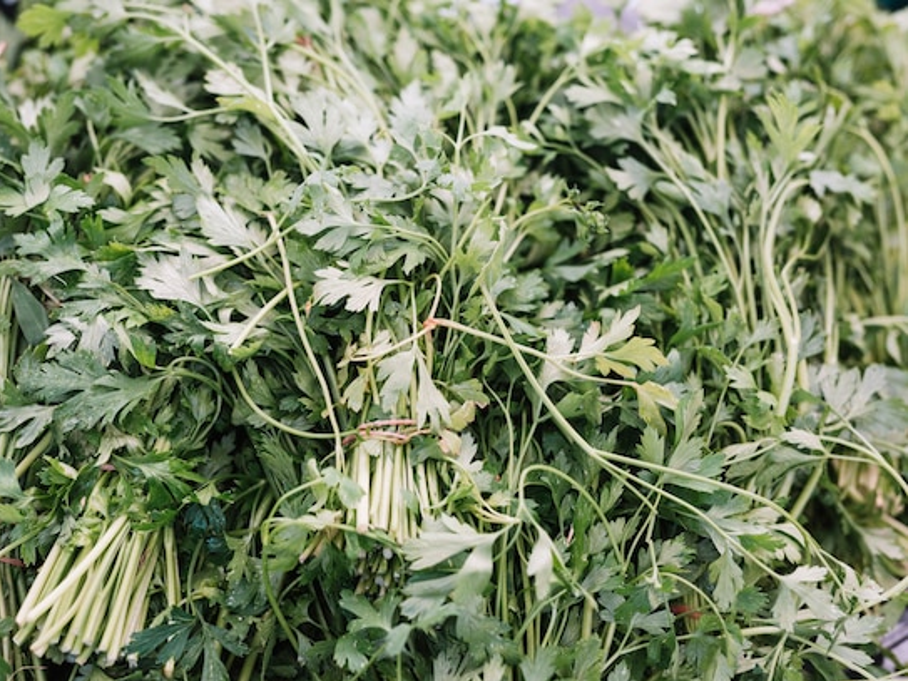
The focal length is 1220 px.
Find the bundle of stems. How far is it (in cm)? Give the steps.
Pixel: (99, 579)
Edge pixels: (54, 653), (132, 491)
Size in the image = √((132 - 54)² + (653 - 491)²) = 180 px
True size ≈ 8.9 cm
Depth = focal length · true size / size in the image = 1220 · 8.9 / 180 = 60.3 cm
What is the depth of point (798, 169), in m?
0.760
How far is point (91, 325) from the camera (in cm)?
62.7
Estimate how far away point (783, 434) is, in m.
0.663
